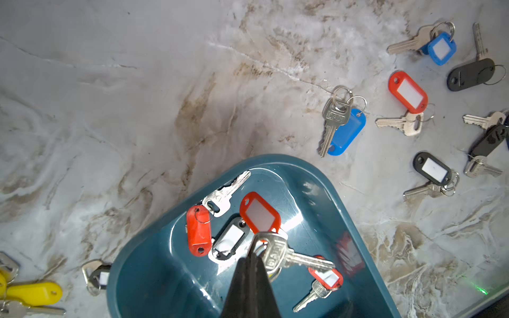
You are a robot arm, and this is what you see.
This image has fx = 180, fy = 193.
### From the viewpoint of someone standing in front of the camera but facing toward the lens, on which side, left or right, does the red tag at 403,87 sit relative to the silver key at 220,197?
Left

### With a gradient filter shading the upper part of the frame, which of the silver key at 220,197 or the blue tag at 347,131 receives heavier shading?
The blue tag

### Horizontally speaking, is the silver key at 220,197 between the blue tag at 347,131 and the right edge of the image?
No

